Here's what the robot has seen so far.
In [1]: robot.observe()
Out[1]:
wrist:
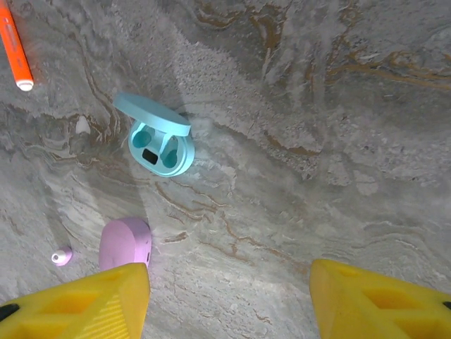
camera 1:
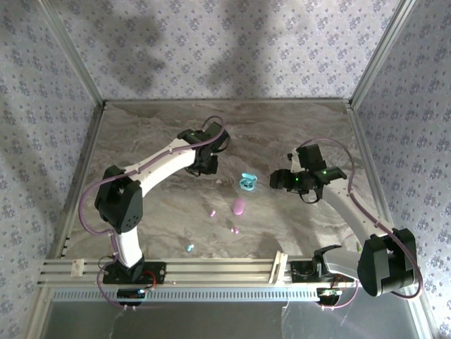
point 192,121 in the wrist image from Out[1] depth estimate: 21.8 centimetres
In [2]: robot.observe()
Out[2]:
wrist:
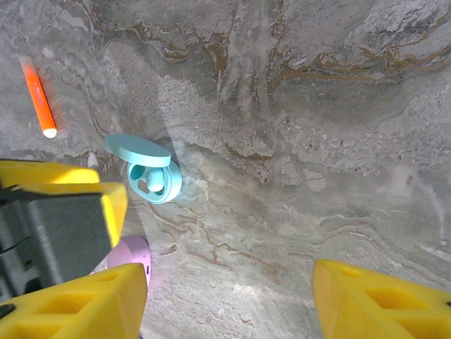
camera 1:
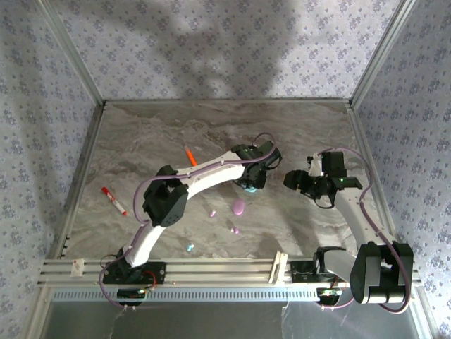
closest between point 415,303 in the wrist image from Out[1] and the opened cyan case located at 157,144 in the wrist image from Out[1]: point 415,303 in the wrist image from Out[1]
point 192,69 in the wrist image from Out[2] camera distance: 22.7 centimetres
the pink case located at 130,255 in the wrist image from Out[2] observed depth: 24.5 centimetres
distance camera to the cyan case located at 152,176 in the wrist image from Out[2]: 22.5 centimetres
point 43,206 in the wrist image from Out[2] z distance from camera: 12.4 centimetres
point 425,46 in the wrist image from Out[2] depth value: 13.8 centimetres
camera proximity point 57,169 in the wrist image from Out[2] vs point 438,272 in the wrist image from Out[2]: point 438,272 in the wrist image from Out[2]
